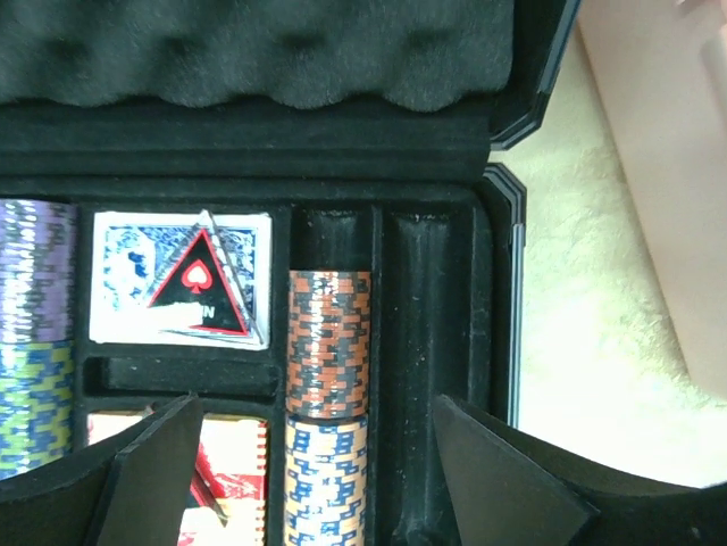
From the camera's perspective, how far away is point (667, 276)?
0.254 metres

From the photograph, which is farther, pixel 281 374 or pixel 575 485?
pixel 281 374

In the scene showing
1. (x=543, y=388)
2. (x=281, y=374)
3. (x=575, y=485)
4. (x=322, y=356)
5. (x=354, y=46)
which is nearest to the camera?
(x=575, y=485)

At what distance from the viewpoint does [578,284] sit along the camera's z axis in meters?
0.273

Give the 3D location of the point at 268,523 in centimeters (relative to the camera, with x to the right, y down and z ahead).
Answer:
(-4.7, 12.5, 24.0)

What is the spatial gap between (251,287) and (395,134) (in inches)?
3.91

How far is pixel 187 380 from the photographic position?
259 millimetres

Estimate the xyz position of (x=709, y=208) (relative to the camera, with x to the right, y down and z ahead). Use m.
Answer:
(0.136, -0.025, 0.203)

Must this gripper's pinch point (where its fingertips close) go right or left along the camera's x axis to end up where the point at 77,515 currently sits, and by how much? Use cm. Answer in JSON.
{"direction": "left", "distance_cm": 2.7}

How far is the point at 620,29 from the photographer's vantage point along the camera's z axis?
225 mm

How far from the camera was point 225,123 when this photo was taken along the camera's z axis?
0.689ft

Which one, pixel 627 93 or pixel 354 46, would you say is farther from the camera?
pixel 627 93

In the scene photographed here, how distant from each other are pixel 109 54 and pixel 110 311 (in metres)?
0.120

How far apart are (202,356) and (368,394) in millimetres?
87

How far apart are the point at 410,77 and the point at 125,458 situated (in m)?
0.187

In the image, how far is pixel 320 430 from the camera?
0.724 feet

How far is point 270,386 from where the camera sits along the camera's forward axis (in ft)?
0.848

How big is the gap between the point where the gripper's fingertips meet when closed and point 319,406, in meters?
0.080

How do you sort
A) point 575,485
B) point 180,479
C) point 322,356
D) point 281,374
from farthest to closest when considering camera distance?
point 281,374
point 322,356
point 180,479
point 575,485

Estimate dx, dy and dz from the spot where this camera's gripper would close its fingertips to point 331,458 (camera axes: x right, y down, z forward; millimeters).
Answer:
(-1, 46, 76)

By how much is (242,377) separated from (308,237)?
8.3 cm

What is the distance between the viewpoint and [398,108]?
0.221 m

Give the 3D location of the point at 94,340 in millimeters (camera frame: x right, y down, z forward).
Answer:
(-136, 34, 239)

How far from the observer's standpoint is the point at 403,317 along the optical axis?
26.1 centimetres

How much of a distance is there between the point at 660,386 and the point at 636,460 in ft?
0.137

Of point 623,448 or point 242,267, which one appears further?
point 623,448

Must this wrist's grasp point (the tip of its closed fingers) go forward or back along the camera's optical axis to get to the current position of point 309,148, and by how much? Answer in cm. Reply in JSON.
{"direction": "forward", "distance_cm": 6.2}
